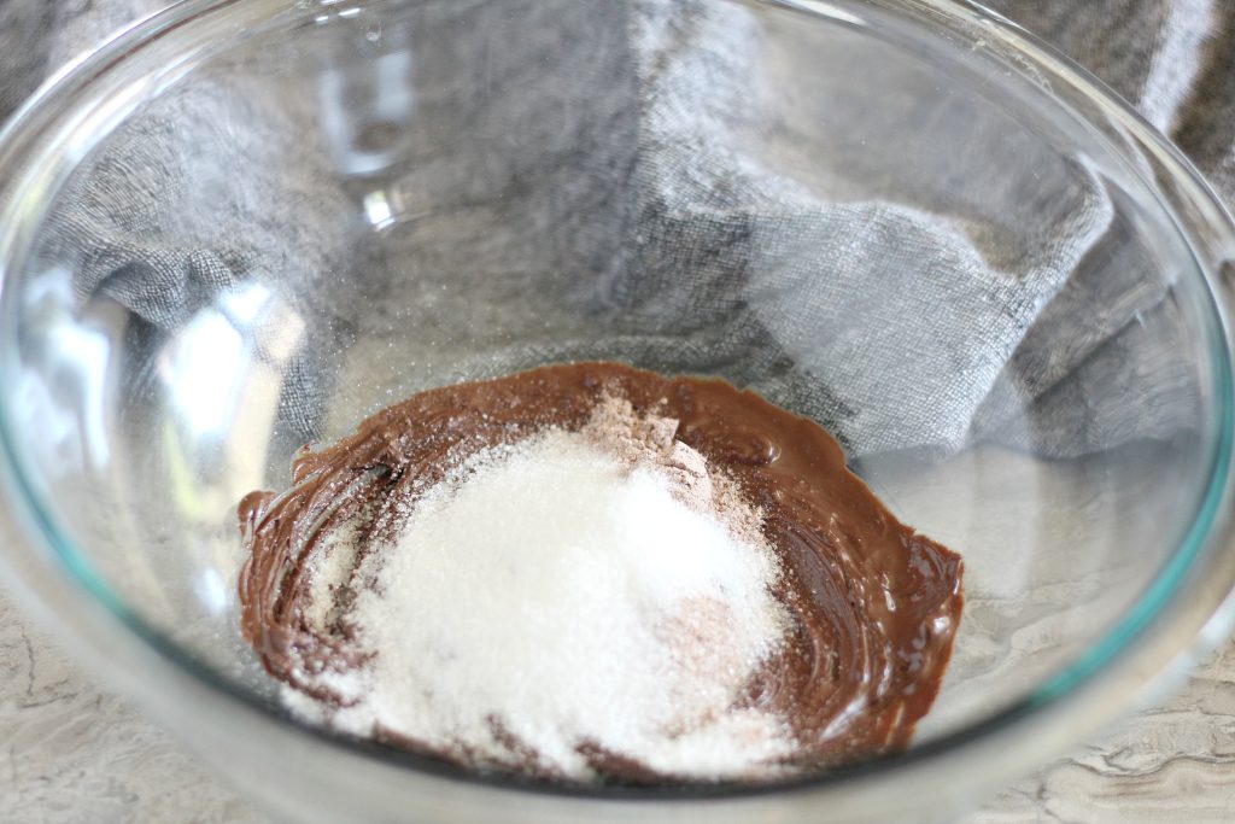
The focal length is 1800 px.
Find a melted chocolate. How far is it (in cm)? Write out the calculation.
Location: (758, 443)
Edges: (249, 497), (960, 606)
Size in pixels = sqrt((960 - 249)^2 + (606 - 497)^2) = 719 px
Actual size ≈ 14.5 cm
Depth = focal length * actual size / size in pixels = 1800 * 14.5 / 719 = 36.3 cm
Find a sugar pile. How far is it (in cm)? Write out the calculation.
Location: (574, 612)
Edges: (311, 615), (774, 601)
Size in pixels = sqrt((774 - 311)^2 + (615 - 601)^2) = 463 px
Actual size ≈ 8.7 cm
Depth = focal length * actual size / size in pixels = 1800 * 8.7 / 463 = 33.8 cm
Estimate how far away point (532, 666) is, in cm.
32.3
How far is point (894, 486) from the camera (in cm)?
38.7
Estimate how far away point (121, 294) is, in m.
0.362
